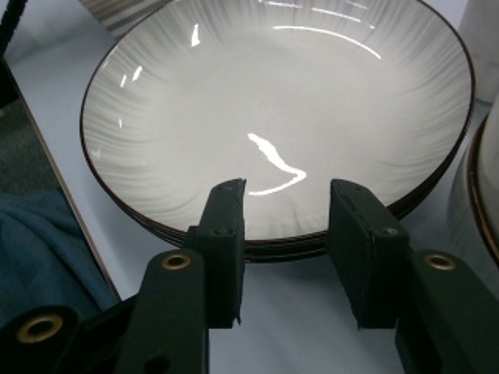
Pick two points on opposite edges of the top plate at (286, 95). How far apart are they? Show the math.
Actual size ≈ 17.2 cm
Opposite edges: (81, 128), (465, 128)
Size in the image = 465 - 81 = 384 px
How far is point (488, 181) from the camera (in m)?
0.088
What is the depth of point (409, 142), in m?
0.160
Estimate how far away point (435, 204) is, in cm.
16.5
